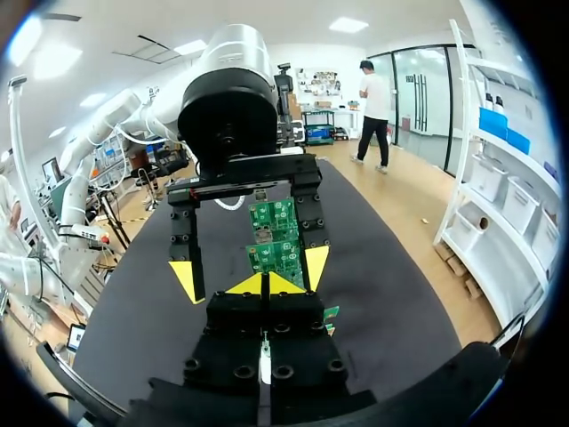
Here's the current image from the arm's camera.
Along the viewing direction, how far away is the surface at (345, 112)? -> around 377.2 centimetres
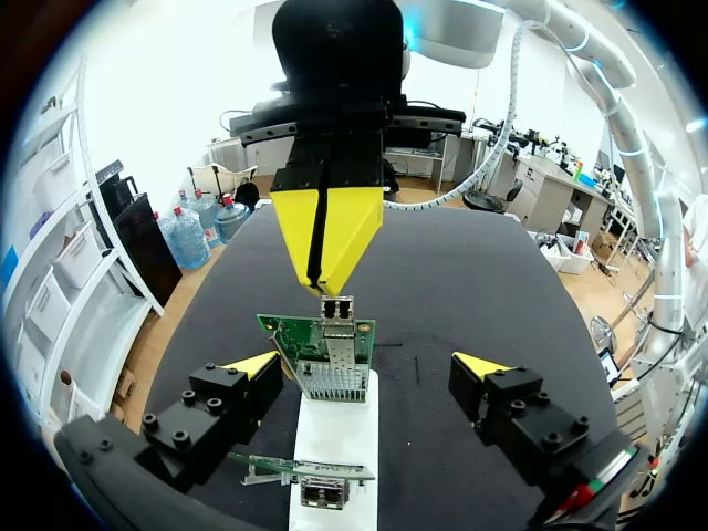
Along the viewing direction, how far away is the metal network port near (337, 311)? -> around 11.6 centimetres
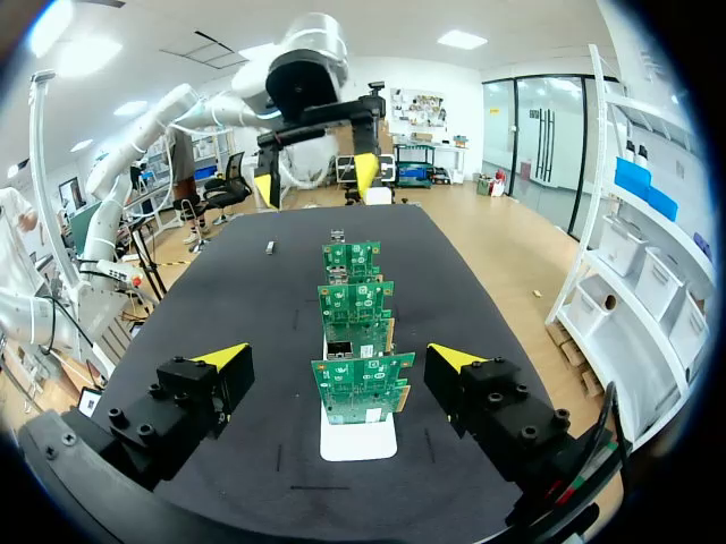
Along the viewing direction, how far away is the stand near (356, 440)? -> around 20.2 centimetres
